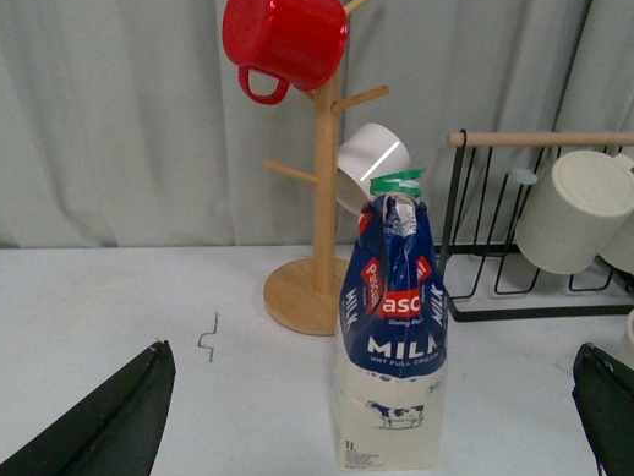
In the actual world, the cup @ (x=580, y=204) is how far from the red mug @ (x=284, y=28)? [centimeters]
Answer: About 27.6 centimeters.
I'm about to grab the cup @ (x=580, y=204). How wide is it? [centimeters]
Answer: About 7.4 centimeters.
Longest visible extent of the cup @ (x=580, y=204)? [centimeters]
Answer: About 11.9 centimeters.
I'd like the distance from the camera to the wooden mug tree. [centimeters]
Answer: About 51.7 centimeters.
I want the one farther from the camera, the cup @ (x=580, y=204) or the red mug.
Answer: The cup.
